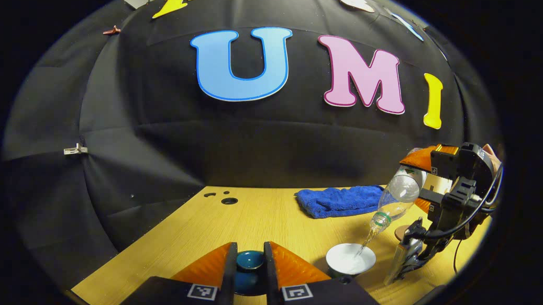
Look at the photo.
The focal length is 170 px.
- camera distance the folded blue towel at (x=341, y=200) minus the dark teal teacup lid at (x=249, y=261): 33.7 cm.
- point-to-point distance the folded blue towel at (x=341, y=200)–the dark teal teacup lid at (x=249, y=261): 40.9 cm.
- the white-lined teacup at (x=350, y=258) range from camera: 18.9 cm.
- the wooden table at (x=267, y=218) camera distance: 39.8 cm.
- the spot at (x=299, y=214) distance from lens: 42.4 cm.
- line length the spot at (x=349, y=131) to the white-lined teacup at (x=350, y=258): 42.9 cm.
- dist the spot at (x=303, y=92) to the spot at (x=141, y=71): 56.8 cm.
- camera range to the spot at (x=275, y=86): 45.9 cm.
